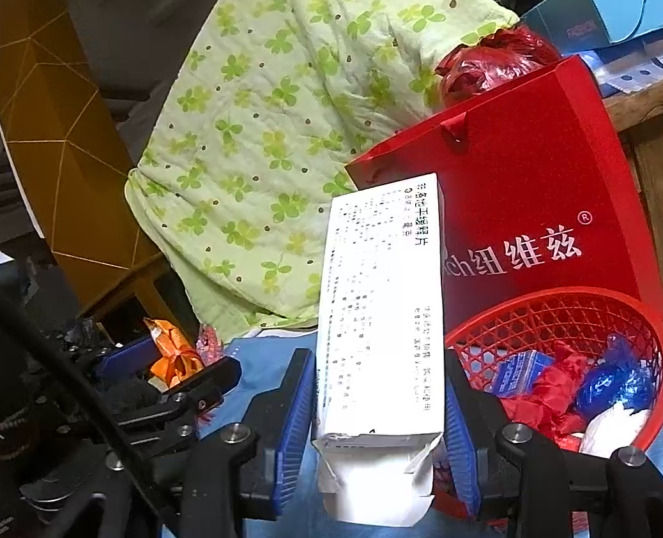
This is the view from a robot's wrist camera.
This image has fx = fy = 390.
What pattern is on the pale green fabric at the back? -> It has a scattered pattern of green and yellowish clover-like shapes with small dark dots.
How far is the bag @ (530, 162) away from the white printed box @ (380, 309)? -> ~265 millimeters
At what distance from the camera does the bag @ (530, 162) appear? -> ~301 millimeters
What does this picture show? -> A gripper with blue-padded jaws holds a white carton printed with Chinese text, in front of a red paper bag, a red plastic basket of assorted items and a green patterned fabric.
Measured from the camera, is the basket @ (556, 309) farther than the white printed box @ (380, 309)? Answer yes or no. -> Yes
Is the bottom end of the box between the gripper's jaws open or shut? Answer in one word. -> Open
